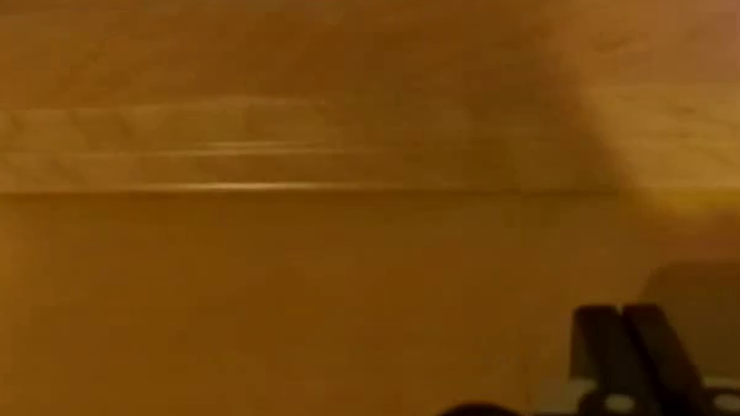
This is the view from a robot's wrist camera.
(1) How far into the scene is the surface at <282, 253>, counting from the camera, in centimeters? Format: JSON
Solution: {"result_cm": 24.2}
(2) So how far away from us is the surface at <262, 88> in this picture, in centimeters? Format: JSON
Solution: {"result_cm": 23.1}
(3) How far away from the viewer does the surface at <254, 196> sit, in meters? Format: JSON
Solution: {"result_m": 0.251}
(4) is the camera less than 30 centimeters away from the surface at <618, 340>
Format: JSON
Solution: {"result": true}
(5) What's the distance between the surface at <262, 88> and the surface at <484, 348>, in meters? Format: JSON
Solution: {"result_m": 0.085}
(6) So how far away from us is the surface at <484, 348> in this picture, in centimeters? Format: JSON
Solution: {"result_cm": 21.5}
